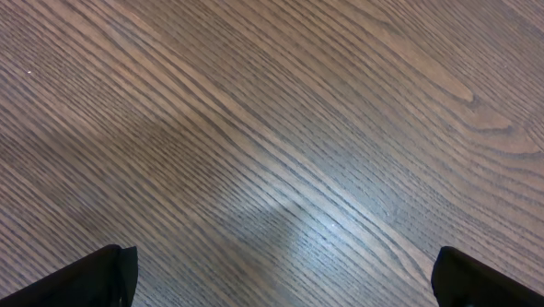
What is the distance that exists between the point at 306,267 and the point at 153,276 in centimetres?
8.9

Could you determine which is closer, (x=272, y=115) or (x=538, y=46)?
(x=272, y=115)

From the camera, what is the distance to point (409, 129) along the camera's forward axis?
21.0 cm

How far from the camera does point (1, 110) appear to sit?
169 millimetres

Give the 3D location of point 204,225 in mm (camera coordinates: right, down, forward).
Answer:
(-40, 42, 176)

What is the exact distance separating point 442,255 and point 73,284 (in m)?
0.100

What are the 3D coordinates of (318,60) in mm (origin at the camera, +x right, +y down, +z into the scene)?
(32, -64, 207)

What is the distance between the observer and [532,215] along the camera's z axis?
0.215 m

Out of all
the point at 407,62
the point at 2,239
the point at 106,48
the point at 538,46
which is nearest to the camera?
the point at 2,239

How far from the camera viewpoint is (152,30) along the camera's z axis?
7.52 inches

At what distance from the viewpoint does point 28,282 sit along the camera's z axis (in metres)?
0.157

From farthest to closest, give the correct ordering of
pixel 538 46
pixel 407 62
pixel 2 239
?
pixel 538 46 > pixel 407 62 > pixel 2 239

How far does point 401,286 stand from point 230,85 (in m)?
0.170

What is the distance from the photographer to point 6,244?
158 mm

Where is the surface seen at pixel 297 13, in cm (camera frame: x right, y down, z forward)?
(1.8, -9.8, 21.1)

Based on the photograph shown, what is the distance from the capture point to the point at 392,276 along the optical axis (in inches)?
7.47

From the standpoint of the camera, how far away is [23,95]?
0.172 meters

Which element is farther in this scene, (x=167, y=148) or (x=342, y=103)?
(x=342, y=103)

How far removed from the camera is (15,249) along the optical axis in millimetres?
159

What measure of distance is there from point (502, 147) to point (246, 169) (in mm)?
192

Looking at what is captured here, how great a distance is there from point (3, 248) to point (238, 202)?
5.00 inches

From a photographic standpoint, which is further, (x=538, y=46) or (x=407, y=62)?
(x=538, y=46)

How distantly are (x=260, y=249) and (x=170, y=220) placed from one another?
55 millimetres
